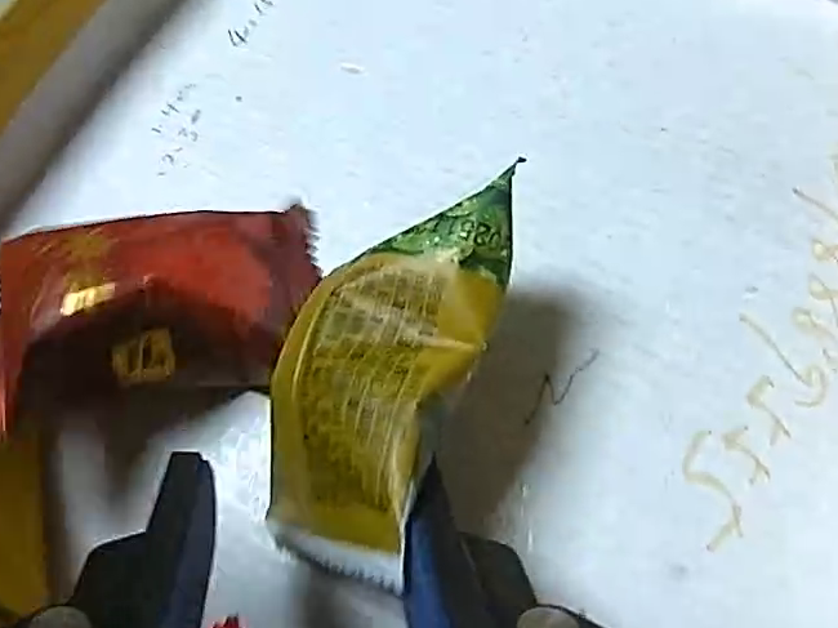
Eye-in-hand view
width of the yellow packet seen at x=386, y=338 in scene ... 2.9 centimetres
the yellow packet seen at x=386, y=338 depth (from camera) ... 12.1 centimetres
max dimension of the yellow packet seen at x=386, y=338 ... 5.9 centimetres
